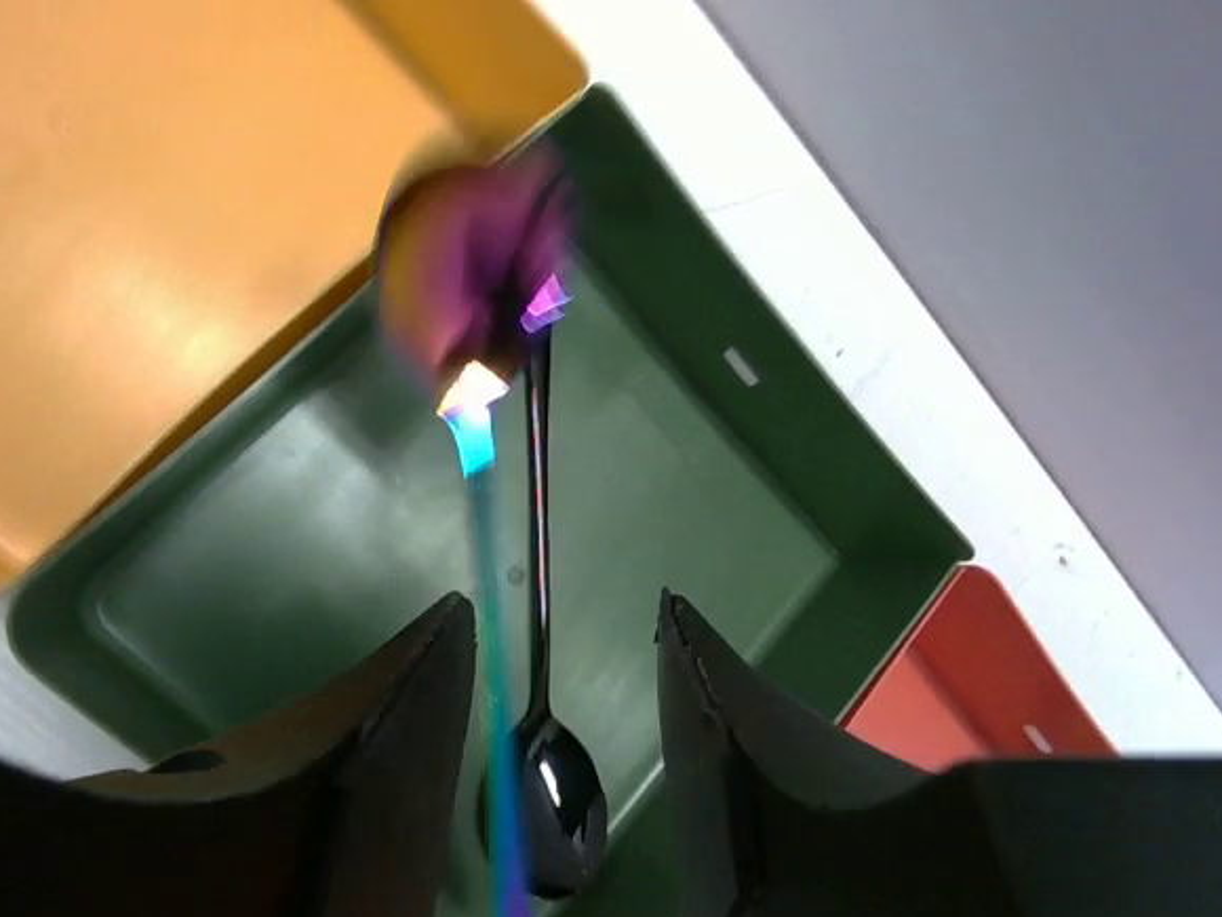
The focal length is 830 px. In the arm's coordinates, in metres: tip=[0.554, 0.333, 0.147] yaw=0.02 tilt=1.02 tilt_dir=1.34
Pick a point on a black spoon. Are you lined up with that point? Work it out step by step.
Black spoon: pixel (550, 791)
Going straight down, the gripper lands at: (434, 600)
Error right in the image: about 0.036 m
Error up in the image: about -0.059 m
Image right, in the arm's axes = (cos(yaw), sin(yaw)) = (cos(0.02), sin(0.02)) = (1.000, 0.020)
Image up, in the arm's axes = (-sin(yaw), cos(yaw)) = (-0.020, 1.000)
Move = error right * image right + error up * image up = 0.036 * (1.000, 0.020) + (-0.059) * (-0.020, 1.000) = (0.037, -0.058) m
New position = tip + move = (0.554, 0.333) + (0.037, -0.058) = (0.591, 0.275) m
Distance to move = sqrt(0.037^2 + (-0.058)^2) = 0.069 m
Lined up (within 0.02 m)? 0.069 >= 0.02, so no
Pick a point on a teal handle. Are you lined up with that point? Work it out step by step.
Teal handle: pixel (489, 612)
Going straight down, the gripper lands at: (434, 600)
Error right in the image: about 0.019 m
Error up in the image: about -0.003 m
Image right, in the arm's axes = (cos(yaw), sin(yaw)) = (cos(0.02), sin(0.02)) = (1.000, 0.020)
Image up, in the arm's axes = (-sin(yaw), cos(yaw)) = (-0.020, 1.000)
Move = error right * image right + error up * image up = 0.019 * (1.000, 0.020) + (-0.003) * (-0.020, 1.000) = (0.019, -0.003) m
New position = tip + move = (0.554, 0.333) + (0.019, -0.003) = (0.573, 0.330) m
Distance to move = sqrt(0.019^2 + (-0.003)^2) = 0.019 m
Lined up (within 0.02 m)? 0.019 < 0.02, so yes
